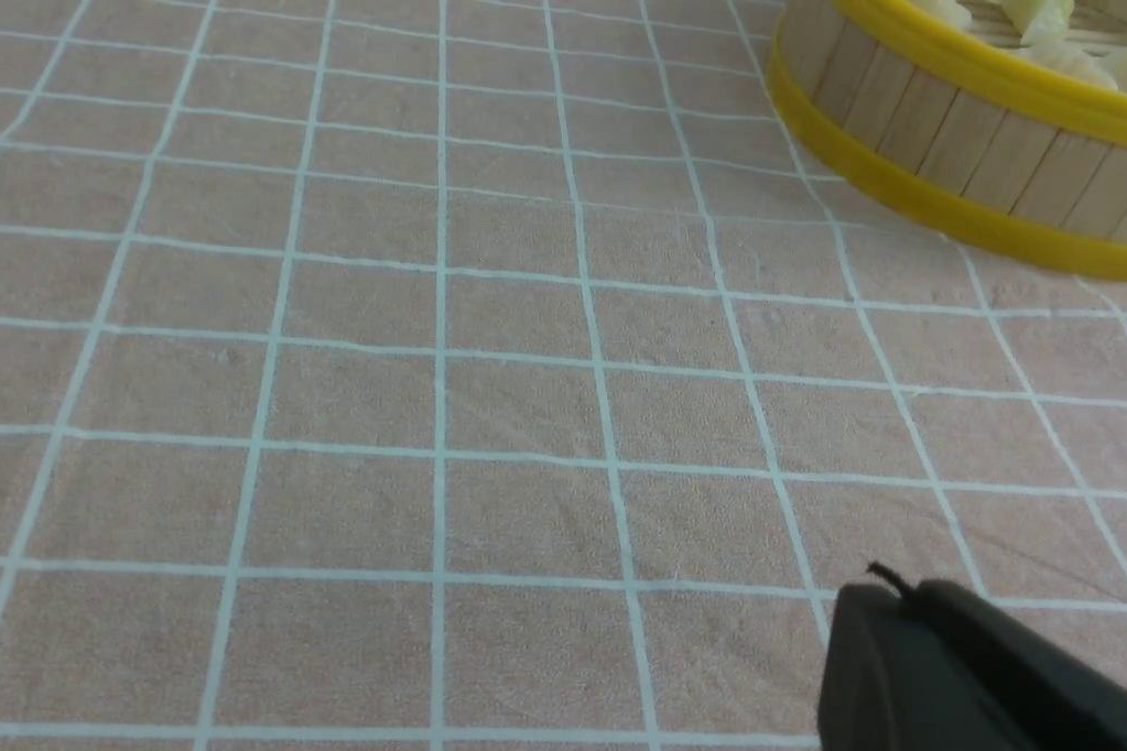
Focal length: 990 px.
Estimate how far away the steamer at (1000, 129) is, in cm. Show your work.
Physical size: about 6.7 cm
Opposite edges: (961, 240), (1026, 60)
Apparent size = sqrt((1026 - 961)^2 + (240 - 60)^2) = 191 px
Depth = focal length * physical size / apparent size = 990 * 6.7 / 191 = 34.7 cm
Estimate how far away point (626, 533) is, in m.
0.26
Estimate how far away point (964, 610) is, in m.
0.11
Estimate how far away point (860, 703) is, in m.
0.10
